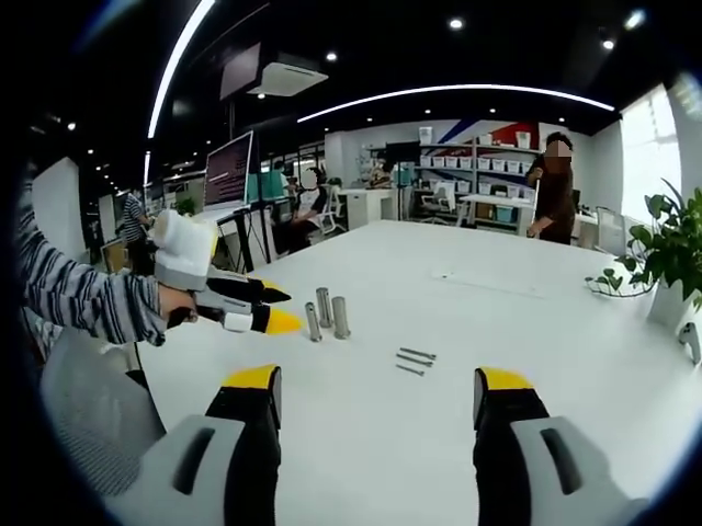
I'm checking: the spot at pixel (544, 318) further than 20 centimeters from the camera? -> yep
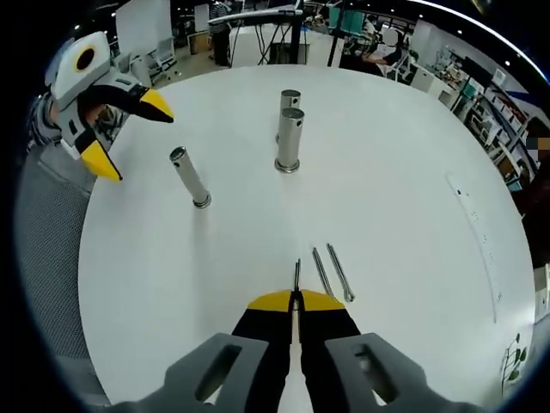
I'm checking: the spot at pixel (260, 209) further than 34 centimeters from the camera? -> nope
